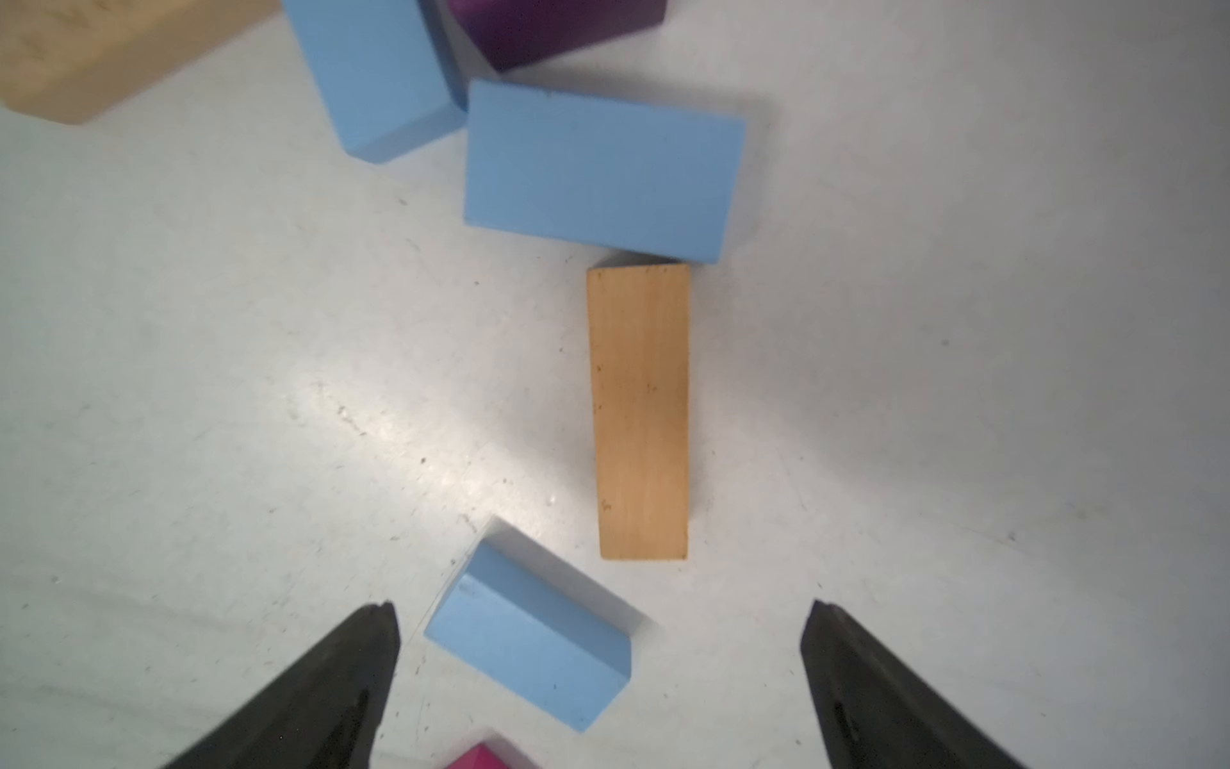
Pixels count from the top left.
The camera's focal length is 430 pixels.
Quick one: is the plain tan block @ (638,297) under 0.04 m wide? yes
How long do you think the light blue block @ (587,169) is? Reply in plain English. Approximately 0.058 m.
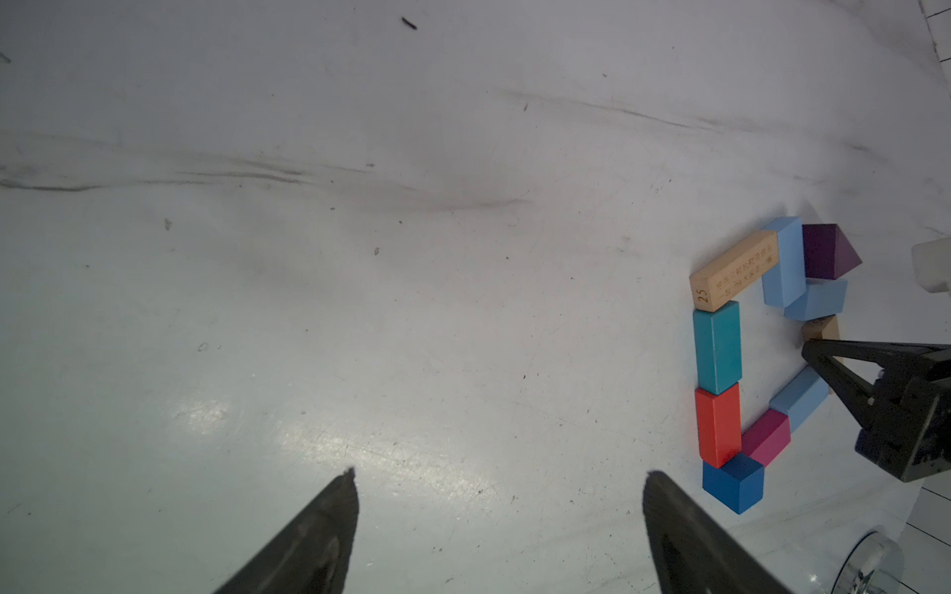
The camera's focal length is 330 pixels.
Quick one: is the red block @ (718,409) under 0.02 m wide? no
